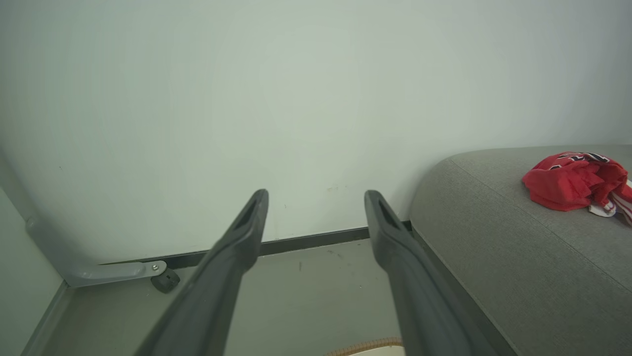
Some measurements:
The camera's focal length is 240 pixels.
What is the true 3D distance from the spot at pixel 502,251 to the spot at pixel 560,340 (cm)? 15.6 centimetres
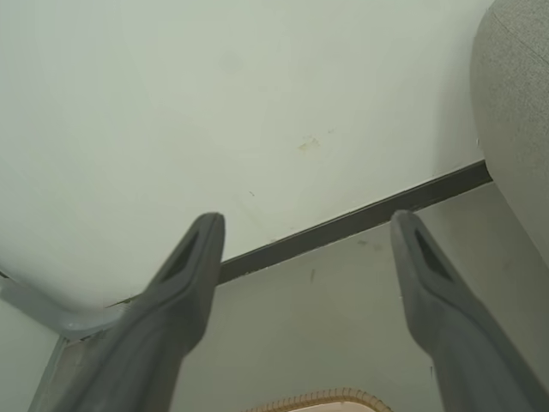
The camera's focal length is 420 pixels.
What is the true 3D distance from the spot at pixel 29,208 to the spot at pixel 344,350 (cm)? 57.1 centimetres
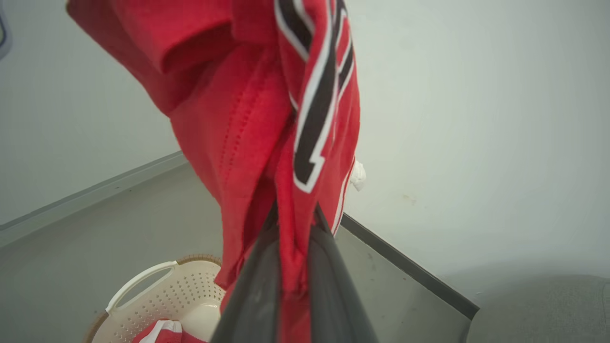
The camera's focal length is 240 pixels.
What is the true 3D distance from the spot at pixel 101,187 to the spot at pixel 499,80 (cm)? 87.8 centimetres
